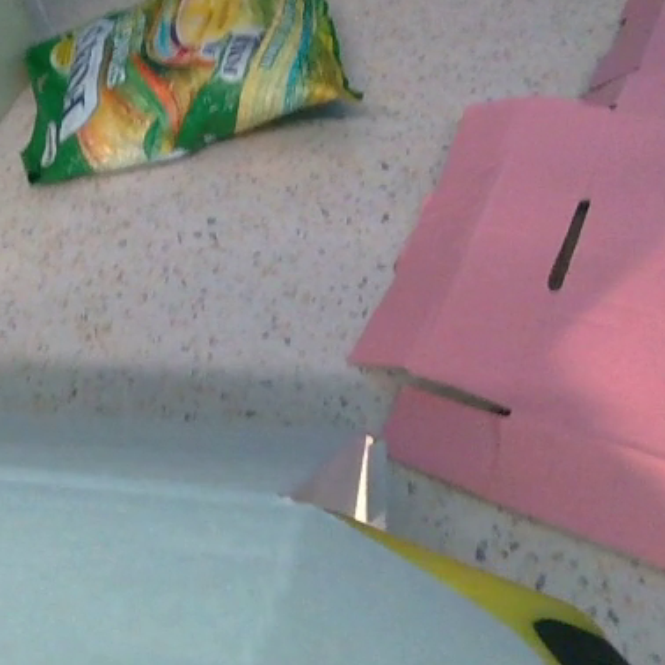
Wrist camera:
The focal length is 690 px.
- How far does the arm still need to advance before the fingertips are even with the paper box near (x=607, y=275)?
- 12.9 centimetres more.
- What left-right shift would put the TCP in line with the paper box near (x=607, y=275)?
- 10.9 centimetres right, roughly.
